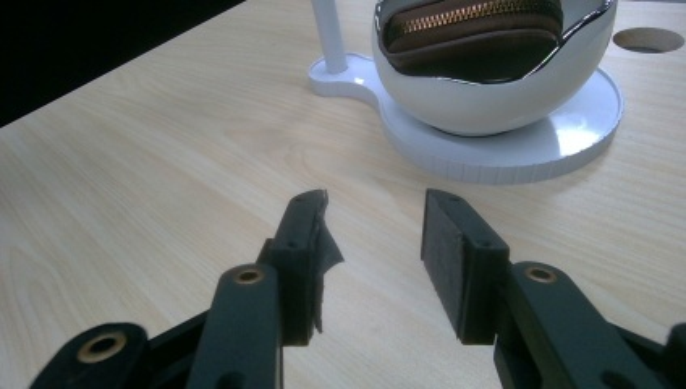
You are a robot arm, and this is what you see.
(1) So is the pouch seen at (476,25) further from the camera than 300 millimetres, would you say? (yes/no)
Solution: No.
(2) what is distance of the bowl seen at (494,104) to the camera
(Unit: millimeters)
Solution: 186 millimetres.
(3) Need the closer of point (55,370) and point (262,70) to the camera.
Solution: Point (55,370).
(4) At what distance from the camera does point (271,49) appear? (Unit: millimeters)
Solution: 436 millimetres.
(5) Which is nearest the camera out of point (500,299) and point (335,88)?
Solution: Point (500,299).
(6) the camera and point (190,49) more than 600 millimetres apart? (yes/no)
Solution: No.
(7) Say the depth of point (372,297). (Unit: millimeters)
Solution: 185 millimetres.
